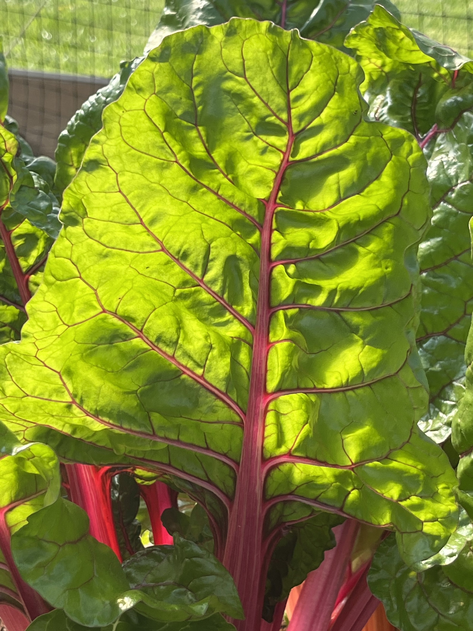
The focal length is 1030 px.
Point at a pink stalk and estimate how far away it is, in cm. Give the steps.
Pixel: (94, 500)
Edges: (81, 464), (120, 559)
Apparent span = √((120 − 81)² + (559 − 464)²) = 103 px
True span ≈ 6.5 cm
Distance = focal length × true span ÷ apparent span = 1030 × 6.5 ÷ 103 = 65.0 cm
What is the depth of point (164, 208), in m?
0.50
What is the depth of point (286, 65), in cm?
48.2
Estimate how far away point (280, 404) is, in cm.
54.1
